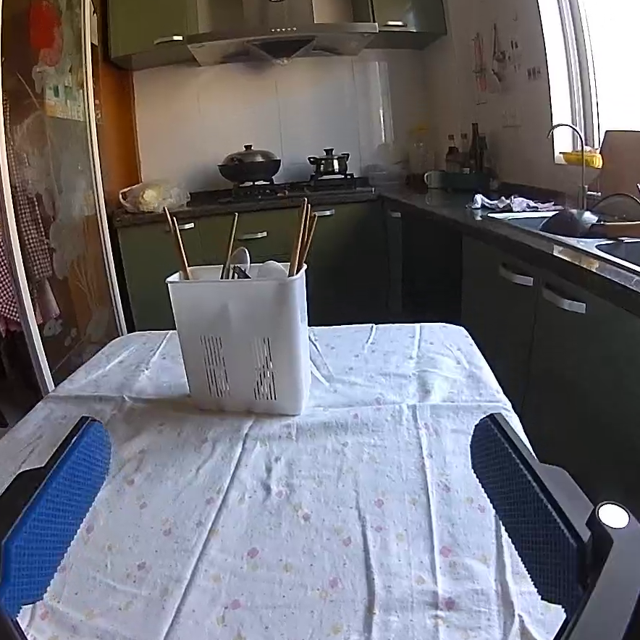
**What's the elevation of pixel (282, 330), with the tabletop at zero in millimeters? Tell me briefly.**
Its height is 102 millimeters.

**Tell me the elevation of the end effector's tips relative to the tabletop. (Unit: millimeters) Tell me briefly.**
The drop is 195 millimeters.

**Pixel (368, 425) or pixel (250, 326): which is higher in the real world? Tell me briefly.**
Pixel (250, 326) is higher.

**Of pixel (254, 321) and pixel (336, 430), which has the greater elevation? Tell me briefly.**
It's pixel (254, 321).

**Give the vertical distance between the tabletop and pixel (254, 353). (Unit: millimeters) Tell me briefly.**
Its height is 76 millimeters.

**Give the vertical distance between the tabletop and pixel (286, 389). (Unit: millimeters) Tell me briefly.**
It's 33 millimeters up.

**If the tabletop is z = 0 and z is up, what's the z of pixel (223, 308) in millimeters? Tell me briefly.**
It's 126 millimeters up.

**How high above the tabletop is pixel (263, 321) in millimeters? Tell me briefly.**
Its height is 112 millimeters.

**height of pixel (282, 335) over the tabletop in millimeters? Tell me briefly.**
Its height is 97 millimeters.

